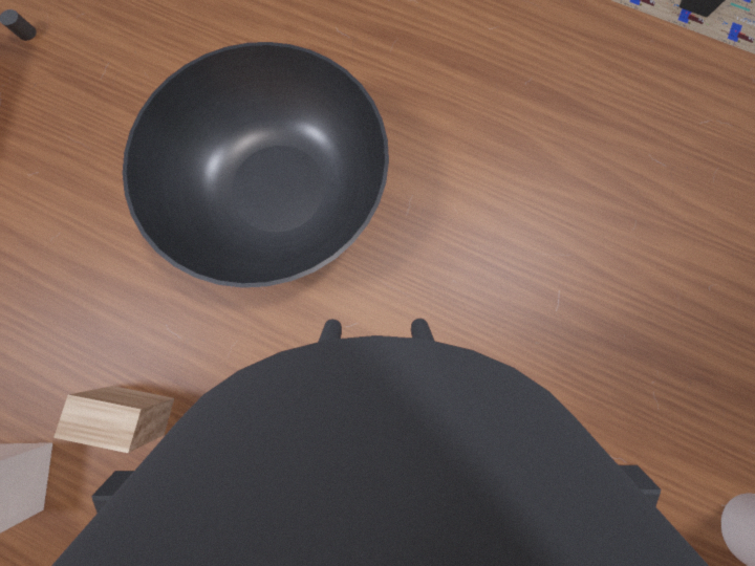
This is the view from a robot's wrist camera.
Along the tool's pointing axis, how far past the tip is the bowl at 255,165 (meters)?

Looks like 0.159 meters.

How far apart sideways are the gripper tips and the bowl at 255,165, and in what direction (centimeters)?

10.7 centimeters left to line up with the bowl at 255,165.

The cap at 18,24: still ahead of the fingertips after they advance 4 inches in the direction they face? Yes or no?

Yes.

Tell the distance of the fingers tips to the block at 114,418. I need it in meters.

roughly 0.204 meters

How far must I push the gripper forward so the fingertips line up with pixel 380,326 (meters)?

About 0.102 meters along the axis.

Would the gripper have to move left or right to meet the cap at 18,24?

Left, no doubt.

